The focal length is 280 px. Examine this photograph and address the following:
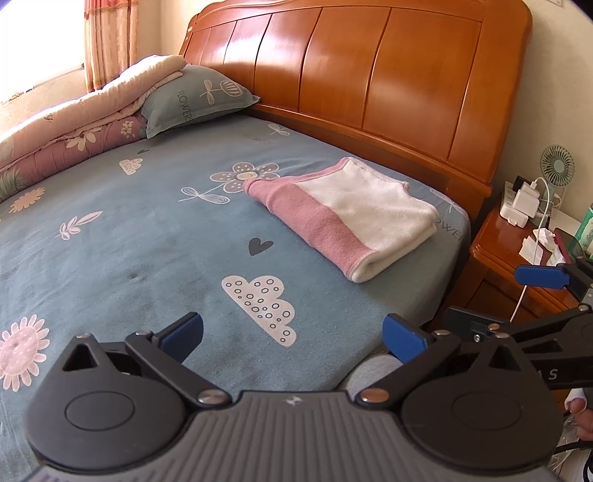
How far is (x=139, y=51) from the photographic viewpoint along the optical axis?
1.639 meters

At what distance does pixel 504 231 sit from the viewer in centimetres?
43.5

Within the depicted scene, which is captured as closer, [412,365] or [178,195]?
[412,365]

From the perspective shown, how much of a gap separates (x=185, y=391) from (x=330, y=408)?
0.123 feet

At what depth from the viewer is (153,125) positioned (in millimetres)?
759

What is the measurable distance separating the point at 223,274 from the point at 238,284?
0.097ft

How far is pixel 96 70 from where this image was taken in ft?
4.613

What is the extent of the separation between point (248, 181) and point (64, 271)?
377 mm

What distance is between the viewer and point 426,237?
425 millimetres

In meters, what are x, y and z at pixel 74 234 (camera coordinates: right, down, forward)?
(-0.439, -0.031, 0.425)

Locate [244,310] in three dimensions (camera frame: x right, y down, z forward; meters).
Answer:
(-0.060, 0.074, 0.332)

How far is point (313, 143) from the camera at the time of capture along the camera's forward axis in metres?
0.764

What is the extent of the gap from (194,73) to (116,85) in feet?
0.994

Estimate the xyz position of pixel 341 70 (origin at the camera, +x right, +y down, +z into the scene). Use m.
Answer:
(0.135, -0.504, 0.651)

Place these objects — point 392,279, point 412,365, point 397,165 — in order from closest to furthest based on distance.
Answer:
point 412,365 → point 392,279 → point 397,165

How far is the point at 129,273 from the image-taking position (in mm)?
361

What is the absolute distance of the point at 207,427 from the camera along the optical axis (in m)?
0.049

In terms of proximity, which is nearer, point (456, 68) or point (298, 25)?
point (456, 68)

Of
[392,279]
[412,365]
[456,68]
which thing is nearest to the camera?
[412,365]

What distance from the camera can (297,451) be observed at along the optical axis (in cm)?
4.4

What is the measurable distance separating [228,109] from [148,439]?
102.8 cm

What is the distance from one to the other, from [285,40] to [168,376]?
1.020 metres

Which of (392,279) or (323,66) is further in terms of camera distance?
(323,66)
